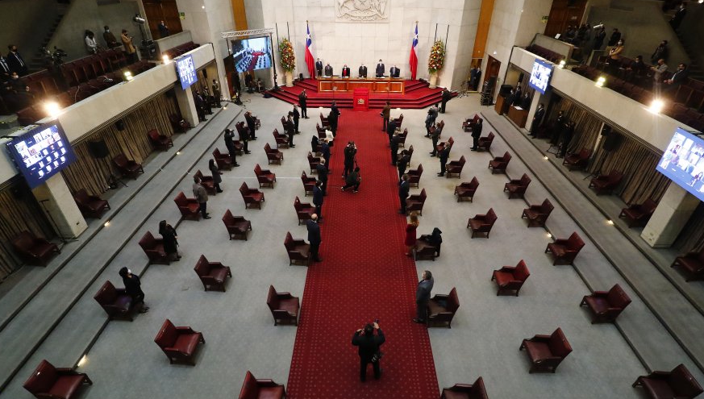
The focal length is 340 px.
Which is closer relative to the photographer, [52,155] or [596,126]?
[52,155]

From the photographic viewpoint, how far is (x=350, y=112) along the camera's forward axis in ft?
65.9

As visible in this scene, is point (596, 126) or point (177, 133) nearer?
point (596, 126)

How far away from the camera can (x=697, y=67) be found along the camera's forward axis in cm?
1330

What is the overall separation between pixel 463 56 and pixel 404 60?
397cm

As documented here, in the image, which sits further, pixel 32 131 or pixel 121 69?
pixel 121 69

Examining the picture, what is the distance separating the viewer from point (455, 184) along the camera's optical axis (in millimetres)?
13080

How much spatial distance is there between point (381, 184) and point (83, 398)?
32.8 feet

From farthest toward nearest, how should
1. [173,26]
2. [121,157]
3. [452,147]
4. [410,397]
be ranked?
1. [173,26]
2. [452,147]
3. [121,157]
4. [410,397]

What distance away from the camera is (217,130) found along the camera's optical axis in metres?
17.4

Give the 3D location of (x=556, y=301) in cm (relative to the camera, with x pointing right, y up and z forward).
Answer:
(504, -252, 826)

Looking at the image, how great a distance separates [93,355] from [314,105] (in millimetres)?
16726

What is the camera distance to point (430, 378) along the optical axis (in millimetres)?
6670

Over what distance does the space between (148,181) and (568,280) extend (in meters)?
14.3

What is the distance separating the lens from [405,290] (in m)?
8.61

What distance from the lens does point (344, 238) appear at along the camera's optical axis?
10.3m

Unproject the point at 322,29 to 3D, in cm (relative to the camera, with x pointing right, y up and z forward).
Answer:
(-193, 1137, 2268)

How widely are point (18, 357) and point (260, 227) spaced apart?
591 cm

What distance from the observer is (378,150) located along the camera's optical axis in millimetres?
15660

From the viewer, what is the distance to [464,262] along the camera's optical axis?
9471 millimetres

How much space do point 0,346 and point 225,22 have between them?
1901 cm

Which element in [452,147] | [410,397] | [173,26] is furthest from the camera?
[173,26]

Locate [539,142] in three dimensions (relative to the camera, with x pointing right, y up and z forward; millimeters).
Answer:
(8888, 2715, 15963)
